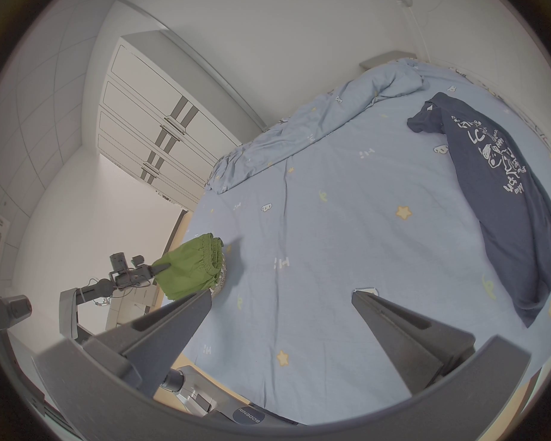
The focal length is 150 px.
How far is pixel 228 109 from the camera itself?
1.22 meters

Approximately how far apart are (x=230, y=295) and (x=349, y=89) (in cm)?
101.8

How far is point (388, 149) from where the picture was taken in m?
0.37

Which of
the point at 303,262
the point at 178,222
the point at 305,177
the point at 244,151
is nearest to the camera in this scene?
the point at 303,262

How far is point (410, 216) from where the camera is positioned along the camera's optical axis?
266mm

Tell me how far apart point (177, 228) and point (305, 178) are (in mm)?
3781

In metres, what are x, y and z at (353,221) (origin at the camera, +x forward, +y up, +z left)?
(0.351, -0.003, -0.190)

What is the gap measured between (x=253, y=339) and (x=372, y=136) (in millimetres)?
728

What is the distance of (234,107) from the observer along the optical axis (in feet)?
4.27

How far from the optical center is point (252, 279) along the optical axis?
46.0 cm

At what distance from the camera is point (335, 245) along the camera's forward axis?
0.35 m

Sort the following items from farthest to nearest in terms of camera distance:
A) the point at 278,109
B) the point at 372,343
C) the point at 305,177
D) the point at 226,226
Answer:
the point at 278,109
the point at 226,226
the point at 305,177
the point at 372,343

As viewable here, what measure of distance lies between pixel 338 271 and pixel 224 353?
0.42m

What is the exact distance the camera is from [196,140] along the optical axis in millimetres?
1261

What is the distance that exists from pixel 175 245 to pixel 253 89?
3.18 metres

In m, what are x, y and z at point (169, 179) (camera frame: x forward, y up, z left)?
(1.727, 0.521, 1.369)

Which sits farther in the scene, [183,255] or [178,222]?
[178,222]

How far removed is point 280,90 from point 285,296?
1.70 meters

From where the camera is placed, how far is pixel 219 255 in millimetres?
512

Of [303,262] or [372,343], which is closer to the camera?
[372,343]

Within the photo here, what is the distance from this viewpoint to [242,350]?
0.35m

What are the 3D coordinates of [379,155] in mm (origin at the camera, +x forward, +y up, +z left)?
(386, 192, -310)

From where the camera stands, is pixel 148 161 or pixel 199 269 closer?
pixel 199 269
